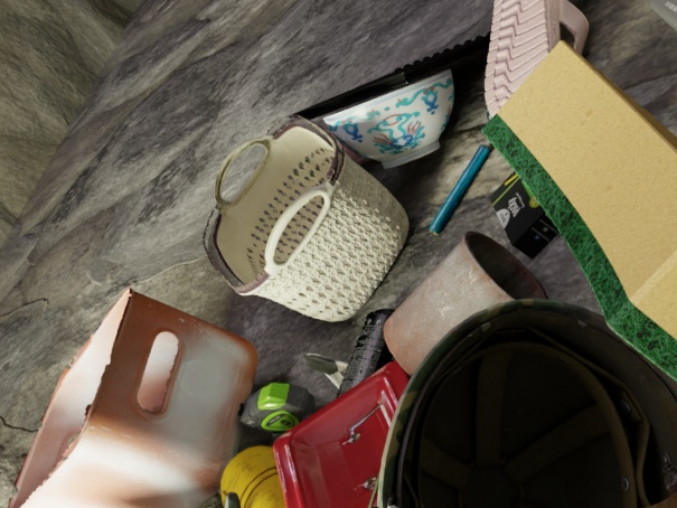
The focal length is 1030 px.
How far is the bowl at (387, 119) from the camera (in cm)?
108.9
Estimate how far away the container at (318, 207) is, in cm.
108.5
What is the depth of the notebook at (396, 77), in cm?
114.0
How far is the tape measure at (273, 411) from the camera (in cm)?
98.9
